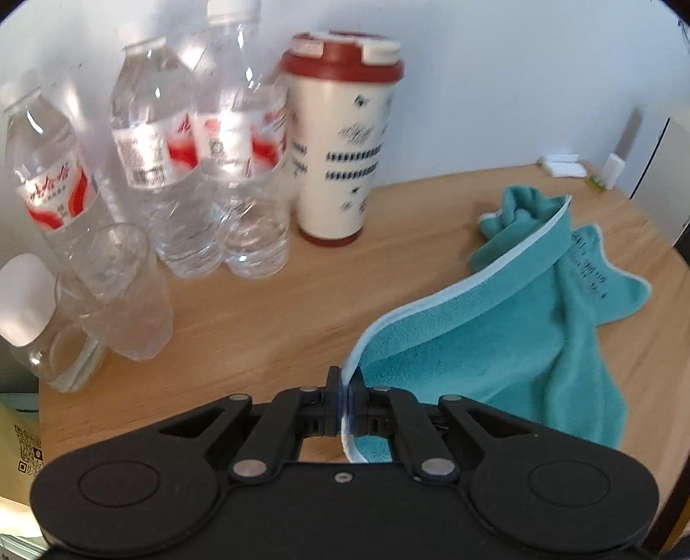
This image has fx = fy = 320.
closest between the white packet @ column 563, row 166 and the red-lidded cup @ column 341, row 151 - the red-lidded cup
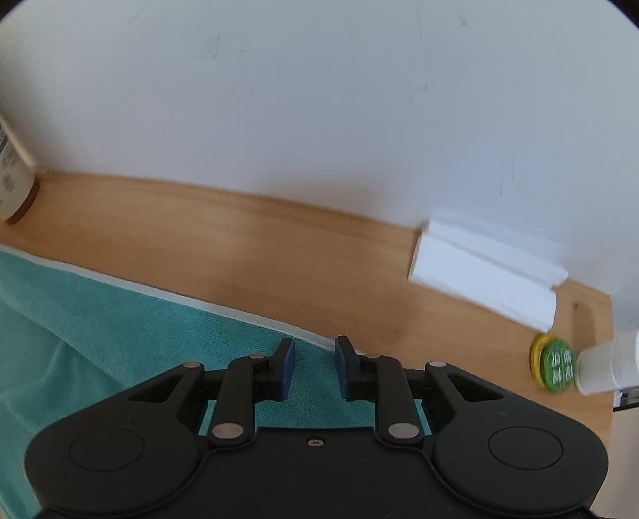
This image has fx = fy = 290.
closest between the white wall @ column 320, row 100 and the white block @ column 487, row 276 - the white wall
